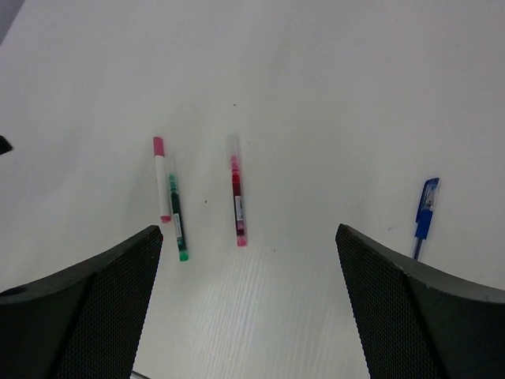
Question: Where along the depth axis is the pen seen at (233, 141), counting from the camera (cm)? No need to be exact. Just the number.
Answer: 40

Question: Relative to my fingertips, how far to the side is the pen seen at (233, 141) (cm)? No need to be exact. Just the number. Positive means right.
Answer: -2

